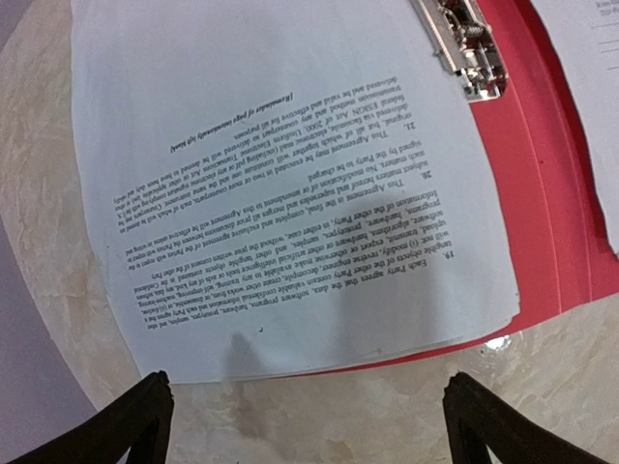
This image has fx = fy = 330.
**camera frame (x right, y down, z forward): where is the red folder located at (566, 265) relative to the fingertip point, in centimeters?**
(12.4, -3.4, 3.1)

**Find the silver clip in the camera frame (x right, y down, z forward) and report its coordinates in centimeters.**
(6.9, -8.5, 11.9)

